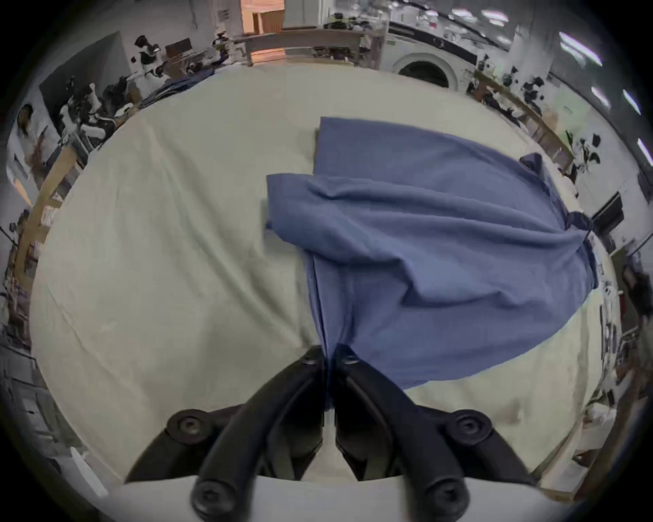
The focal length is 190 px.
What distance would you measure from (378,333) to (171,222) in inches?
8.34

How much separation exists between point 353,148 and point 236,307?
0.195m

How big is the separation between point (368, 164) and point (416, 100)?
345mm

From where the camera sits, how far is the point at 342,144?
191 millimetres

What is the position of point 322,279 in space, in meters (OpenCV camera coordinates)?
(-0.003, 0.013, 0.142)

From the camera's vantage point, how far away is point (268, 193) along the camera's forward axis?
0.466 feet

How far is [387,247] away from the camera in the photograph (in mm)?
146

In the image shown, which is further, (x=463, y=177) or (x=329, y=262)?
(x=463, y=177)

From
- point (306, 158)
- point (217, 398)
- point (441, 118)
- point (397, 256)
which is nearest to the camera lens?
point (217, 398)

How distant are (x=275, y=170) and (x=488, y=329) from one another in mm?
280

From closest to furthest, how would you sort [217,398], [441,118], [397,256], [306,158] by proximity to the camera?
[217,398], [397,256], [306,158], [441,118]

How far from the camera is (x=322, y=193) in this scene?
0.148 meters

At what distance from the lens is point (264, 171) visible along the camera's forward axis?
17.2 cm

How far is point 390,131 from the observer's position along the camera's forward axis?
0.664ft

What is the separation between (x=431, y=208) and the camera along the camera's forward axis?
16.4cm

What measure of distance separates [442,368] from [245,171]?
10.98 inches

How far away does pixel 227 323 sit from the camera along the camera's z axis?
116mm

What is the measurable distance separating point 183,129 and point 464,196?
0.437m

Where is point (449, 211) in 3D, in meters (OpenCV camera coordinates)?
(0.123, -0.051, 0.166)

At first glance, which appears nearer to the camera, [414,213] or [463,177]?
[414,213]

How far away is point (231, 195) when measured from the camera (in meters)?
0.158

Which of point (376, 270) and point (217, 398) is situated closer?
point (217, 398)

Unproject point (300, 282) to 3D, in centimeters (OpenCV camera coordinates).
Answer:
(-1.8, 1.5, 13.3)
